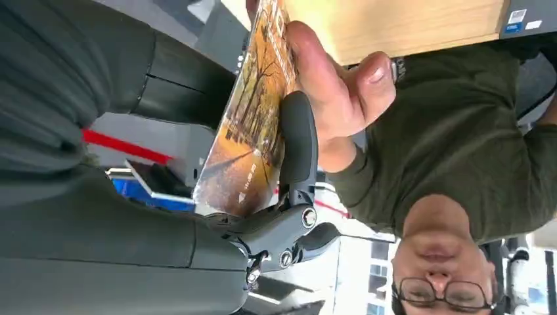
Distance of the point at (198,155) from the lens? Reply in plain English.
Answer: From where the picture was taken, the point at (198,155) is about 52.4 in away.
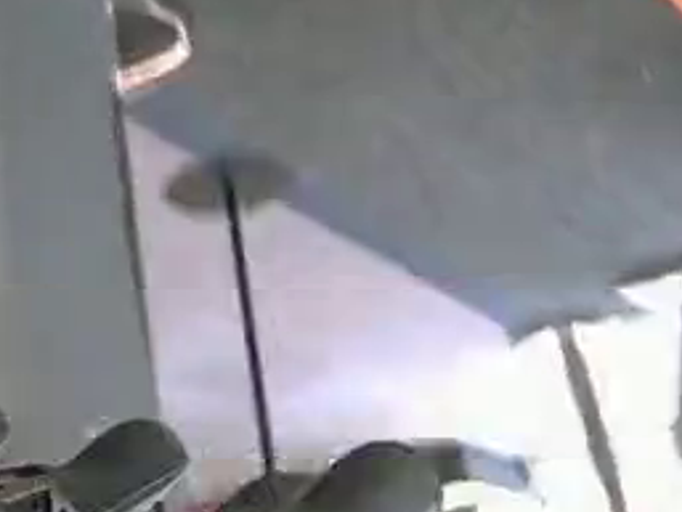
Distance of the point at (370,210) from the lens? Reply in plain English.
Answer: From where the picture was taken, the point at (370,210) is about 111.3 in away.
